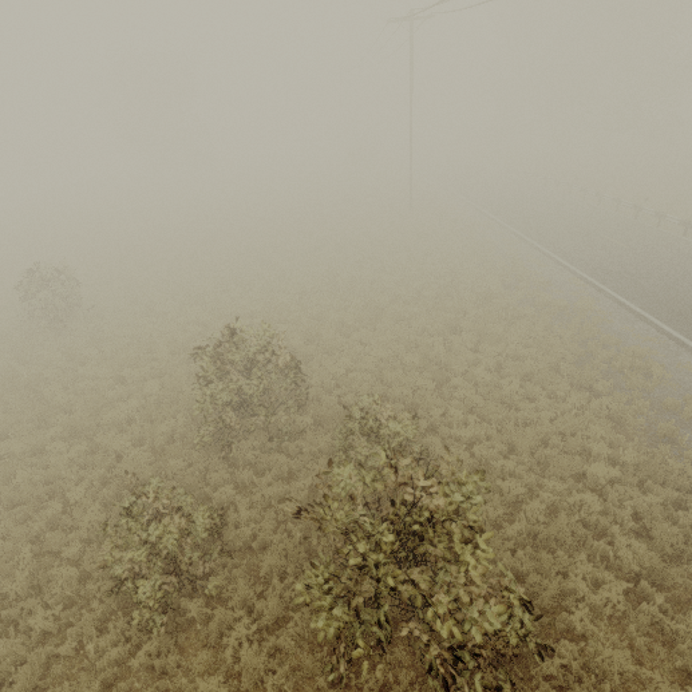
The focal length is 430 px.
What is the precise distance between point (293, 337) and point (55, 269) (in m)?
11.2

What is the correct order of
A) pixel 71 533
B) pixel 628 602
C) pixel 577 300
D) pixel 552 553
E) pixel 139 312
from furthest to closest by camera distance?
pixel 139 312 > pixel 577 300 > pixel 71 533 > pixel 552 553 > pixel 628 602

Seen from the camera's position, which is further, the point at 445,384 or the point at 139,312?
the point at 139,312

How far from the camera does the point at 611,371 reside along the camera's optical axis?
13.6m

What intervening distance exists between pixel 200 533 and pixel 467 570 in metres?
4.72

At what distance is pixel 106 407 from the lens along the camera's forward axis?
43.9 ft

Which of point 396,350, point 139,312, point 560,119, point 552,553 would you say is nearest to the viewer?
point 552,553

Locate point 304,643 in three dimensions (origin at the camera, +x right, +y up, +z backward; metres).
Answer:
(-0.73, -5.16, -7.28)

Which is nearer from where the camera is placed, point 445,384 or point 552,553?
point 552,553

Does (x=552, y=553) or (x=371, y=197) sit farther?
(x=371, y=197)

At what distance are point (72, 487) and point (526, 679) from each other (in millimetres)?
10245

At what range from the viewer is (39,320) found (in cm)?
1885

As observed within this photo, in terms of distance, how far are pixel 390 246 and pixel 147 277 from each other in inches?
542

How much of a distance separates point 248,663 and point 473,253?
70.3ft

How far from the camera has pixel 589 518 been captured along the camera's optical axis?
869cm

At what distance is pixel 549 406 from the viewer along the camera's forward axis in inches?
484

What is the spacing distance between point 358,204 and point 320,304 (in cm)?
2059

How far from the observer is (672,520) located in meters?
9.09

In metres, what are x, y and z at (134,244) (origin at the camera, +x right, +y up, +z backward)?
(-15.13, 7.24, -30.05)

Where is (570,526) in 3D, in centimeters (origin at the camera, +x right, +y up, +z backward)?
(445, -360, -866)

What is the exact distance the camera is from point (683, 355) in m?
14.1
